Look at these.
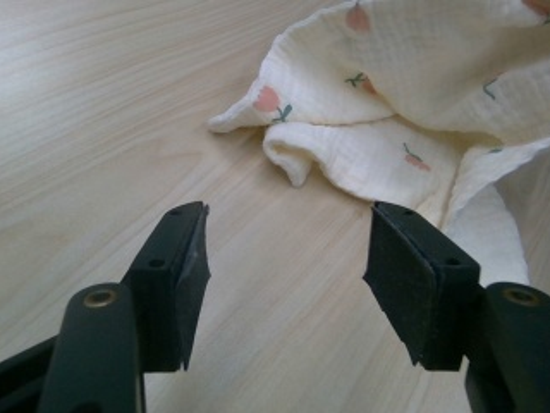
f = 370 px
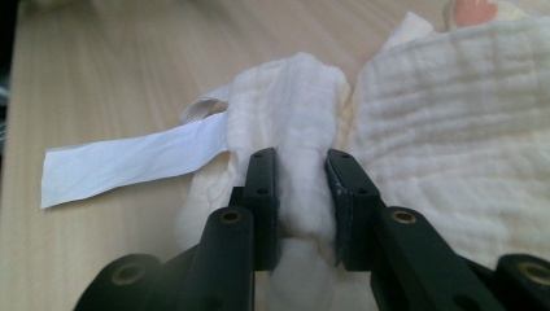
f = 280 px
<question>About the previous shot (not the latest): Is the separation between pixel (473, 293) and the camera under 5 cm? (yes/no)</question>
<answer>No.</answer>
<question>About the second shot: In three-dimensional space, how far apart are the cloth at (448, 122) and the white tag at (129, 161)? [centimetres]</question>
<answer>Estimated: 12.7 cm.</answer>
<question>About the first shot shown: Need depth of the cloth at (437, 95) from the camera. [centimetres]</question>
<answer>24.5 cm from the camera.</answer>
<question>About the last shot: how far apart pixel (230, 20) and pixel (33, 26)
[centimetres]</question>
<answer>Roughly 15.9 cm.</answer>
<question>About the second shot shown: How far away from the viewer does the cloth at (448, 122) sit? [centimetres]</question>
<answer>Approximately 9.2 cm.</answer>
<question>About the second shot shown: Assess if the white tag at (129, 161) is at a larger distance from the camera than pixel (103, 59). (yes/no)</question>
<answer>No.</answer>
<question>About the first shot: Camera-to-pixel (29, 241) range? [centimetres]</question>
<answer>The camera is 15.3 cm from pixel (29, 241).</answer>
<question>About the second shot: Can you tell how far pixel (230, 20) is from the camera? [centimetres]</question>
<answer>Roughly 18.3 cm.</answer>
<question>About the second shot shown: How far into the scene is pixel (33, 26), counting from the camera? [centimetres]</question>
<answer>Depth: 21.5 cm.</answer>
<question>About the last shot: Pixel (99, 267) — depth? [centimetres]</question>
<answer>Estimated at 11.2 cm.</answer>
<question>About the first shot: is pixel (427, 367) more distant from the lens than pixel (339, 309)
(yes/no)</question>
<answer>No.</answer>
